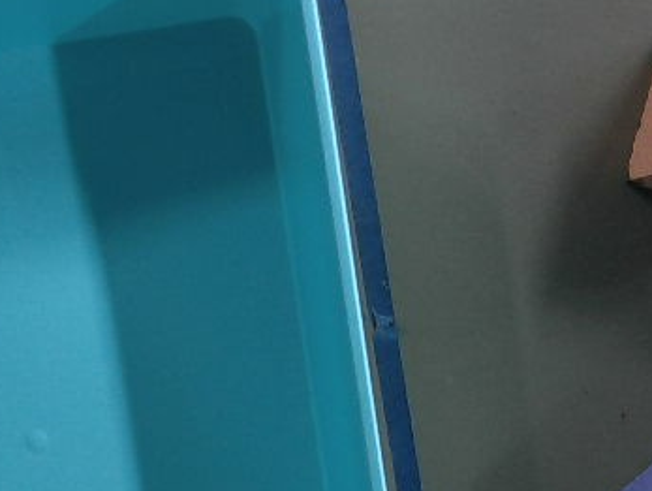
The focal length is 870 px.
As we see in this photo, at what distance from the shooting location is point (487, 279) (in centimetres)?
35.2

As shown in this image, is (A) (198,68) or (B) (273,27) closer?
(B) (273,27)

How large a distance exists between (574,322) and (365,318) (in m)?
0.082

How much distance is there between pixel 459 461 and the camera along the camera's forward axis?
0.351 m

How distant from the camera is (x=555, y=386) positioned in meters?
0.354

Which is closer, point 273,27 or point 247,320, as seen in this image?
point 273,27

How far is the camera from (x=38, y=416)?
0.333 meters

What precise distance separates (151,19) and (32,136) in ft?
0.208

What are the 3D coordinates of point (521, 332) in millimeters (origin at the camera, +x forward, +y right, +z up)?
(353, 77, -35)

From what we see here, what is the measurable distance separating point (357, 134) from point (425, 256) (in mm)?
55

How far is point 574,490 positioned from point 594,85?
6.27 inches

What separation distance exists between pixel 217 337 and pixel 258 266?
0.032 m

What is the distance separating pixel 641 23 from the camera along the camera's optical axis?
357 mm

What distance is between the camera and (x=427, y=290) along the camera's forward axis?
13.75 inches

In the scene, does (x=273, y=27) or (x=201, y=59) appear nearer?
(x=273, y=27)

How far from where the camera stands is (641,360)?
35.7cm

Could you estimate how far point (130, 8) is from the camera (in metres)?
0.314

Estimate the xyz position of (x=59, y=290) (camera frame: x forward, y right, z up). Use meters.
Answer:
(0.334, -0.104, -0.017)

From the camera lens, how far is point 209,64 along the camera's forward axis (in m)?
0.340

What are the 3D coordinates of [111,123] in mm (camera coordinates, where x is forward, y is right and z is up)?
(336, -83, 47)

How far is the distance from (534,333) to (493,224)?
0.152 feet
